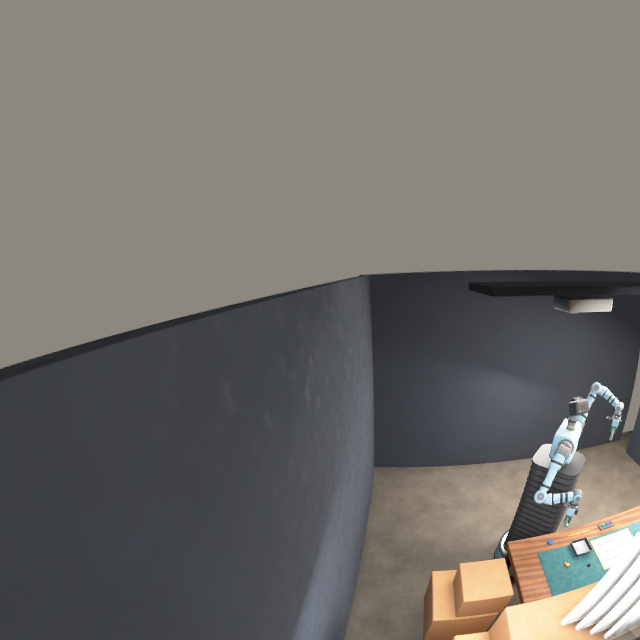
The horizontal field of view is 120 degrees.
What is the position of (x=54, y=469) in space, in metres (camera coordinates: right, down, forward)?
(-0.190, 0.107, 0.141)

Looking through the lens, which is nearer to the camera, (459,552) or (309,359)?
(309,359)

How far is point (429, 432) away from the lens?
3.322m

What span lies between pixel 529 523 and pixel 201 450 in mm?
2441

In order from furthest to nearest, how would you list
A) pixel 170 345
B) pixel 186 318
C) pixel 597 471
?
pixel 597 471 → pixel 186 318 → pixel 170 345

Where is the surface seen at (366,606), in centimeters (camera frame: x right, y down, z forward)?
(35.8, 220.5, 159.8)

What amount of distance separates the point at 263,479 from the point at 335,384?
0.668m

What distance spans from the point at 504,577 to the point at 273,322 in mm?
1396

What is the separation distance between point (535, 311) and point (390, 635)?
337.4cm

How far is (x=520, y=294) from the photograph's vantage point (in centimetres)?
77.6

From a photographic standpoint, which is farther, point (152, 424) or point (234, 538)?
point (234, 538)

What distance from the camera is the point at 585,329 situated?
2669 mm

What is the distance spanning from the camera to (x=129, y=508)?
0.202m

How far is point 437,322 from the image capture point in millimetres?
3111

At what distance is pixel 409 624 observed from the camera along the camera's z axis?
1.362m

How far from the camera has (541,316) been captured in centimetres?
280.5

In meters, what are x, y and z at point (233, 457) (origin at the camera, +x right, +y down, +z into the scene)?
(-0.124, 0.197, 0.396)

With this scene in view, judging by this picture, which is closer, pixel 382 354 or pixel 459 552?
pixel 459 552

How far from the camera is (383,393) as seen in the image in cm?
337.7

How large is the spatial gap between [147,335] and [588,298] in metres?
1.234

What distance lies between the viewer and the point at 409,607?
152.2 cm

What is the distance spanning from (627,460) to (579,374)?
154.7 centimetres

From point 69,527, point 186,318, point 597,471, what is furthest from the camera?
point 597,471
